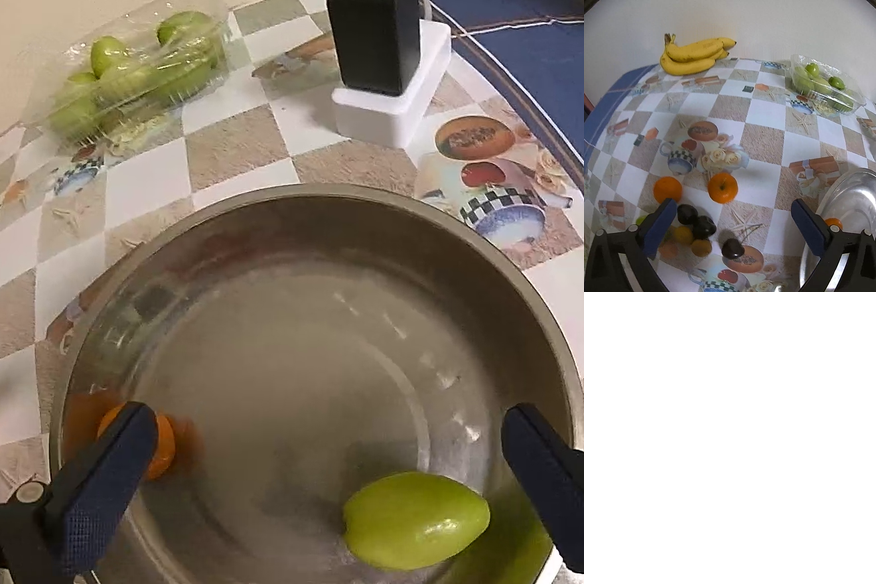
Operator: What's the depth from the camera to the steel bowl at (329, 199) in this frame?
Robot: approximately 18.6 cm
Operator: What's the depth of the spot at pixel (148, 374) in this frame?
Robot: approximately 20.2 cm
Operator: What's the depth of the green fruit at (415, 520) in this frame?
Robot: approximately 11.9 cm
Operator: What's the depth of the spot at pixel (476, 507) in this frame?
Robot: approximately 12.1 cm
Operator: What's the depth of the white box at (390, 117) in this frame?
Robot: approximately 21.0 cm
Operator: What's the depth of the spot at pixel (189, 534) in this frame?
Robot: approximately 16.6 cm
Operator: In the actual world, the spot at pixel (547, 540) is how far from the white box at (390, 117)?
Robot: approximately 22.1 cm
